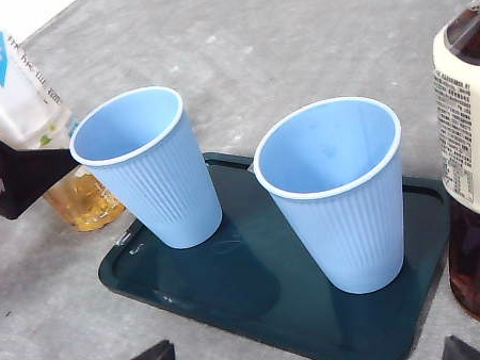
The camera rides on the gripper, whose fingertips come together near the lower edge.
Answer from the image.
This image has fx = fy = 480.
quick check: the blue cup at pixel (x=130, y=163) left or right of the tool tip
left
What is the depth gap between the gripper fingertips and the tray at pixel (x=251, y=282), along the approach direction only, in meters?
0.211 metres
The blue cup at pixel (x=130, y=163): how far in front of the fingers, along the direction the hand points, in meters?
0.203 metres
The tray on the left side of the tool?
yes
